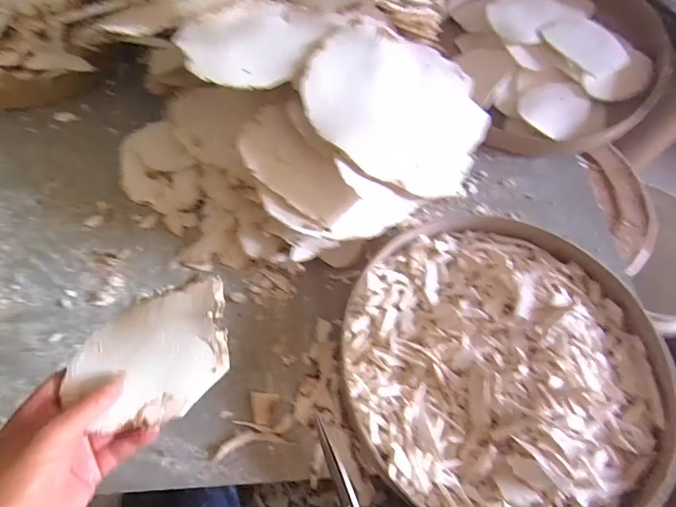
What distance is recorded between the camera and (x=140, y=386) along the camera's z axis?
307 mm

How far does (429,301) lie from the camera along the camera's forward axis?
0.431 metres

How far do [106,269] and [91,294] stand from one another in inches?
1.21

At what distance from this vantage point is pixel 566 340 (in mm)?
388

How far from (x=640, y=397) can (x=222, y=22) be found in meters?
0.542

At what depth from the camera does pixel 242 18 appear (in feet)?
1.377

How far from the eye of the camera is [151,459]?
35.9 cm

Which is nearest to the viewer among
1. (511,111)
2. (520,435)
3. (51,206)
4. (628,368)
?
(520,435)

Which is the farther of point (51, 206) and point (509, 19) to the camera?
point (509, 19)

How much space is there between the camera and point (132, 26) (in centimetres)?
42.0

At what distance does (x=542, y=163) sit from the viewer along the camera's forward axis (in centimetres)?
54.3

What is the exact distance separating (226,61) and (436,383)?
35.6 cm

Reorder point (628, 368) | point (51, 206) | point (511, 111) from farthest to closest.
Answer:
point (511, 111) > point (51, 206) > point (628, 368)

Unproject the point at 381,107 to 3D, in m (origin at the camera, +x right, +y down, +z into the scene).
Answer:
(0.041, -0.138, 0.389)

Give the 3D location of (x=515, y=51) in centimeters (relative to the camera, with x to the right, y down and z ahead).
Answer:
(23.5, -26.8, 54.6)

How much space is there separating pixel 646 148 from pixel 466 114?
3.179 feet

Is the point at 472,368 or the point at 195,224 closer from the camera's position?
the point at 472,368

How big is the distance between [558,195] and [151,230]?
49.8 centimetres

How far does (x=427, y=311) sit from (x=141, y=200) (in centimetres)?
34.7

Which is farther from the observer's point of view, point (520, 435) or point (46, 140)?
point (46, 140)

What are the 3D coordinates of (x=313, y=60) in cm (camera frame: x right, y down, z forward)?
(-2.3, -18.4, 39.2)

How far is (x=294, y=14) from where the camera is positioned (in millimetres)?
444

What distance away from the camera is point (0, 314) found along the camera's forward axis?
40.8 centimetres
